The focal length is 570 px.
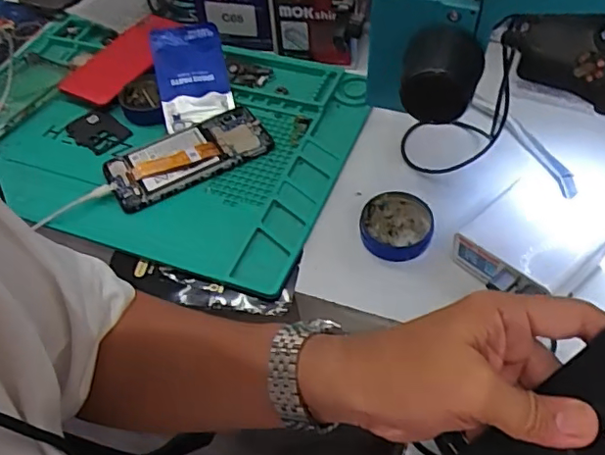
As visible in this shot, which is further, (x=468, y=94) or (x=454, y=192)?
(x=454, y=192)

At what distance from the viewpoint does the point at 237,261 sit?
488 millimetres

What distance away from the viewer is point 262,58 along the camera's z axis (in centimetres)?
67.3

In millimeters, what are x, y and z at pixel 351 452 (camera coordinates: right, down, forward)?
(94, 427, 1076)

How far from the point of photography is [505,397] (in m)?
0.261

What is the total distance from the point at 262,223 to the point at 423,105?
0.196 metres

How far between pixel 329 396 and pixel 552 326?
0.122 metres

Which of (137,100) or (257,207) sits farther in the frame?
(137,100)

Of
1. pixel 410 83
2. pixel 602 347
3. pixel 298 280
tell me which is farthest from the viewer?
pixel 298 280

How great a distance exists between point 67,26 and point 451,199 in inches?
22.34

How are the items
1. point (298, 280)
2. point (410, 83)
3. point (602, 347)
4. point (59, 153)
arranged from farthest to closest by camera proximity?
point (59, 153)
point (298, 280)
point (410, 83)
point (602, 347)

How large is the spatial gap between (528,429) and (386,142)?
346mm

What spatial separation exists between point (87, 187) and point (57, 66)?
219 mm

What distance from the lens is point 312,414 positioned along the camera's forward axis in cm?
32.9

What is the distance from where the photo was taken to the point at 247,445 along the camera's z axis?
1.153m

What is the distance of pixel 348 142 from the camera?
559 mm

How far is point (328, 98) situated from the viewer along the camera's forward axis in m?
0.610

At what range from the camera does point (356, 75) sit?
2.058ft

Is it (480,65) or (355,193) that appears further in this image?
(355,193)

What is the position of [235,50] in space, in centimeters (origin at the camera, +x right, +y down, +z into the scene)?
(-8.2, -21.6, 69.2)

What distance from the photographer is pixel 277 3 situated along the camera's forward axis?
0.620m

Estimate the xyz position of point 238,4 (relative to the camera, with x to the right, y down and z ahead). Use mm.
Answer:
(-74, -257, 654)

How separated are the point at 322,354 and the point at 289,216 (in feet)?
0.714
